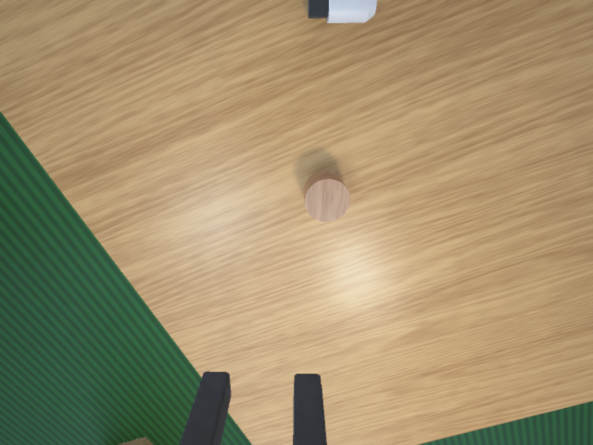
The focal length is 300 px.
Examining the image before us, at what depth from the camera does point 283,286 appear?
1.039ft

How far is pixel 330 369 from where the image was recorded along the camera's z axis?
36.9cm

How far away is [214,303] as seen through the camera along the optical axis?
324 mm

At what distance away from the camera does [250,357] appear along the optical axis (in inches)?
14.09

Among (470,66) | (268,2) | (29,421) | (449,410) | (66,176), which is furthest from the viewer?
(29,421)

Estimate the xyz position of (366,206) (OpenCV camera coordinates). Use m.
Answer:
(0.066, -0.015, 0.282)

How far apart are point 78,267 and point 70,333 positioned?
0.333 metres

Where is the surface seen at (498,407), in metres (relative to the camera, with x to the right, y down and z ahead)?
(0.274, 0.250, 0.407)

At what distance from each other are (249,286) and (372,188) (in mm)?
160

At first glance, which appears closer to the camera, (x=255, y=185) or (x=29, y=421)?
(x=255, y=185)

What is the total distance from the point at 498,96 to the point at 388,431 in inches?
17.14

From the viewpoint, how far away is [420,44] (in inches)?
9.00

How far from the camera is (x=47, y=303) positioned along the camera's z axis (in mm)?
1151

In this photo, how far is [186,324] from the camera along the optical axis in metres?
0.335

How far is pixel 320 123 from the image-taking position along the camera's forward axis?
0.251 m

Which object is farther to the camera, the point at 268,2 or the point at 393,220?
the point at 393,220

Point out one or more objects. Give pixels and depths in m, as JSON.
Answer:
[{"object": "cylinder", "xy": [326, 197], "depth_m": 0.250}, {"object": "plug", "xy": [342, 10], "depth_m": 0.204}]

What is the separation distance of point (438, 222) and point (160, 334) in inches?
49.19
